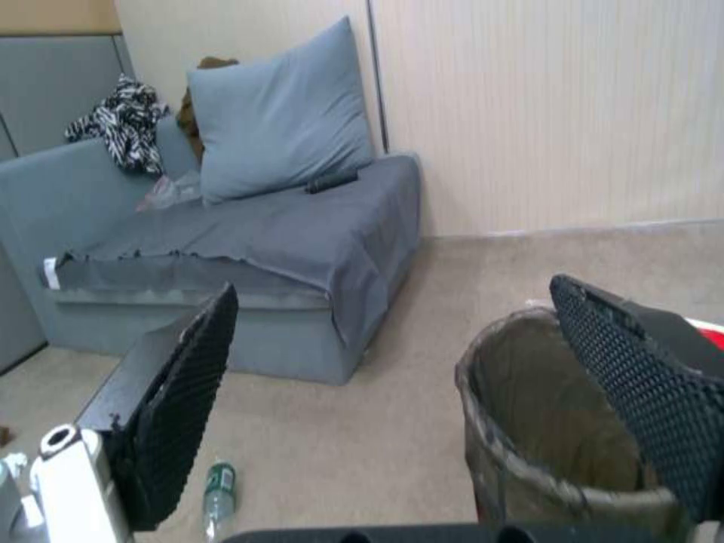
Q1. Find the distance between the trash bin seen at (x=542, y=429) and point (x=246, y=295). A rough figure will do.
A1. 66 centimeters.

Q2. So is the trash bin seen at (x=542, y=429) further from the camera than 120 centimeters, would you say? Yes or no?
A2. No.

Q3. Who's farther from the camera here, point (x=324, y=181) or point (x=250, y=228)?
A3. Point (x=324, y=181).

Q4. Quick one: depth of point (x=682, y=222)? A rough figure will do.
A4. 118 centimeters.

Q5. Report the point-to-point distance between point (x=287, y=344) and point (x=324, y=181). A rough figure will do.
A5. 47 centimeters.

Q6. Depth estimate for point (x=287, y=344), please. A rough figure will do.
A6. 92 centimeters.

